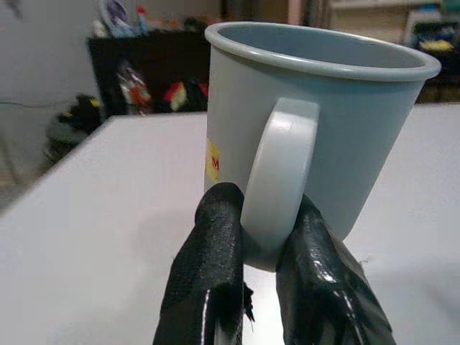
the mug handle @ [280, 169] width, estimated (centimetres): 1.3
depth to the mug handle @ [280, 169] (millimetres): 67
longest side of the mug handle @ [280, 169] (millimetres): 47
